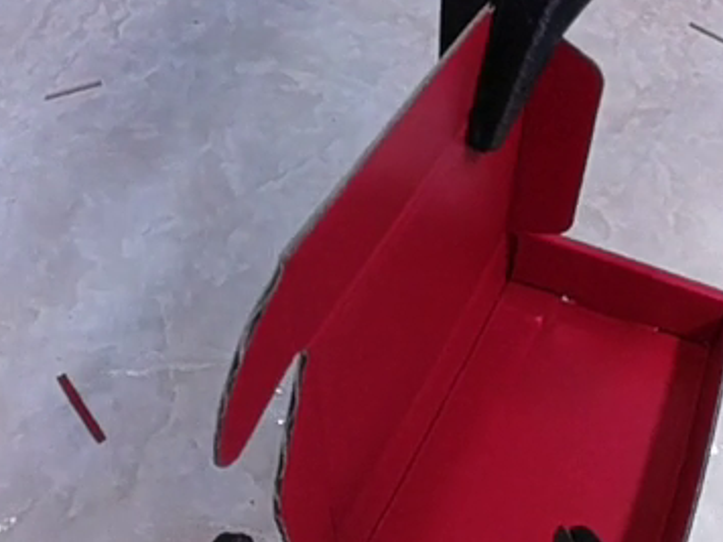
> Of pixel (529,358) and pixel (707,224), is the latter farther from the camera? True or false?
true
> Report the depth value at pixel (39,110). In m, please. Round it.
0.38 m
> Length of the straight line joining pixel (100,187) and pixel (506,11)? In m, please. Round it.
0.28 m
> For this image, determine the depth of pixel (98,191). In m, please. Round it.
0.35 m
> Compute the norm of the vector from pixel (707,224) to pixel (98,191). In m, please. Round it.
0.32 m
